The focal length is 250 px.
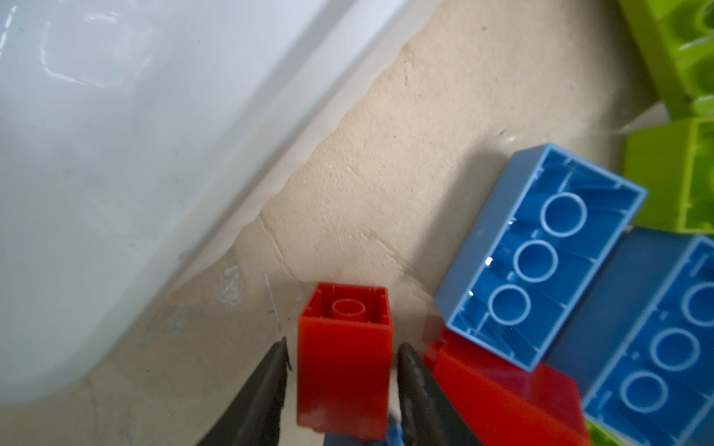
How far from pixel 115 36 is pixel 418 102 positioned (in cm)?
13.5

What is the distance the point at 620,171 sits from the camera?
0.094 meters

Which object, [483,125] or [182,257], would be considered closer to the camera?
[182,257]

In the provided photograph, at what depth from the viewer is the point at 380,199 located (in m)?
0.107

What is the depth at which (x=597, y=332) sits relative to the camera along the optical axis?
0.089 m

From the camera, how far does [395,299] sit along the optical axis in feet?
0.361

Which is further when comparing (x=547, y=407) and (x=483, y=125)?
(x=483, y=125)

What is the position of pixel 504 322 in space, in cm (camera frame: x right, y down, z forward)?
(5.4, 3.3, 8.3)

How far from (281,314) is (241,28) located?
0.118m

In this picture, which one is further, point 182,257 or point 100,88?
point 100,88

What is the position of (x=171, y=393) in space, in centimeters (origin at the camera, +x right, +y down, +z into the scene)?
(-9.0, 8.7, 13.0)

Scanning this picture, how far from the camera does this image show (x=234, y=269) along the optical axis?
11.9 cm

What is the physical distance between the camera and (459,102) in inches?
3.89

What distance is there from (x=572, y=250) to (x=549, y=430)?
50 millimetres

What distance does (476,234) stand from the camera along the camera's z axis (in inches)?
3.70

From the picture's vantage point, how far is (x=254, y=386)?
71 millimetres

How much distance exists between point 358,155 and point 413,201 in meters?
0.030

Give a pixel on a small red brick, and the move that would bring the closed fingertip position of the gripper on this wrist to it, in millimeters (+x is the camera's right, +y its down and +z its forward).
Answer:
(344, 385), offset (1, 1, -13)
